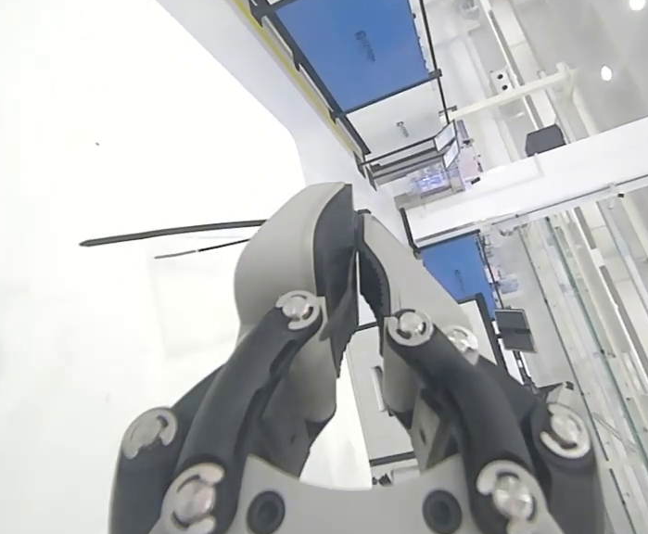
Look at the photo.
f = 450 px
more remote of pixel x=414, y=58 and pixel x=472, y=77 - Pixel x=472, y=77.
depth at pixel x=254, y=40 - 216 centimeters.
direct distance pixel x=226, y=168–pixel x=573, y=201 - 371 centimeters.
depth of pixel x=342, y=124 - 326 centimeters.
distance pixel x=472, y=77 to pixel x=342, y=124 - 271 centimeters.
depth of pixel x=573, y=201 - 340 centimeters.
